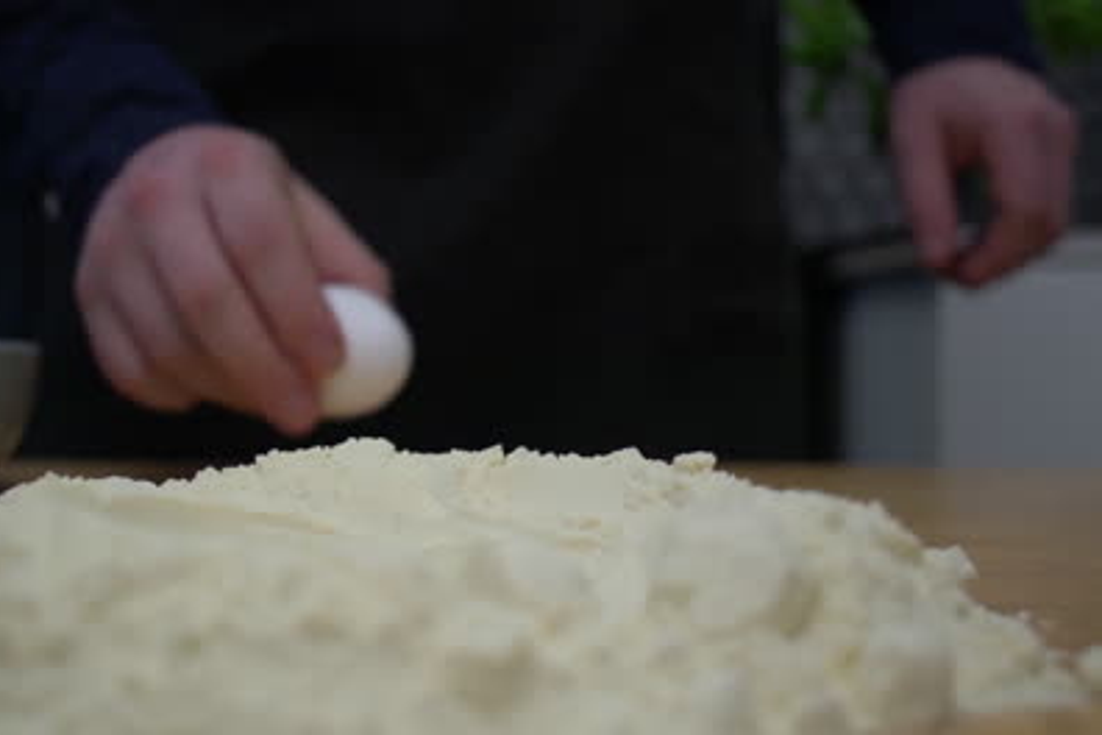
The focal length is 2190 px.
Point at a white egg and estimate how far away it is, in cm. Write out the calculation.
Location: (365, 354)
Edges: (360, 416), (368, 293)
Size in pixels = √((368 − 360)² + (416 − 293)²) = 123 px
Physical size ≈ 4.5 cm
Distance from the camera = focal length × physical size / size in pixels = 2190 × 4.5 / 123 = 80.1 cm
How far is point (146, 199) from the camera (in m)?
0.827
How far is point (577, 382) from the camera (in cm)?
109.2
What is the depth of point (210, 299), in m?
0.809
